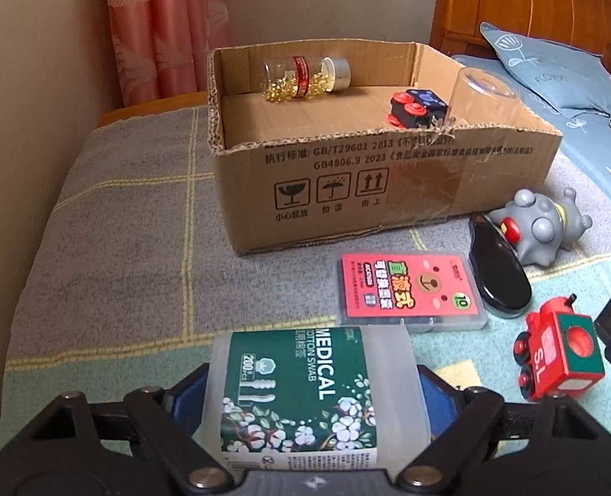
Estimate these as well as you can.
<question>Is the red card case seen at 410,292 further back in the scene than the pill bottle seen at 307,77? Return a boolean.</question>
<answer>False</answer>
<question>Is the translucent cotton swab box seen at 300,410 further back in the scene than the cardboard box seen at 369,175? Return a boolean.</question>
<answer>False</answer>
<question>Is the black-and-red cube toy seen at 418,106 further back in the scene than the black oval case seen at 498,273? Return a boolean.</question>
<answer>True</answer>
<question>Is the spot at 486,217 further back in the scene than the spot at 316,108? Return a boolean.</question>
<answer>False</answer>
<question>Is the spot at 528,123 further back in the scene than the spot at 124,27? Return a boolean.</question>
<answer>False</answer>
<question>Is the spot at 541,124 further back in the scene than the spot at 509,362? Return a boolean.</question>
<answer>True</answer>
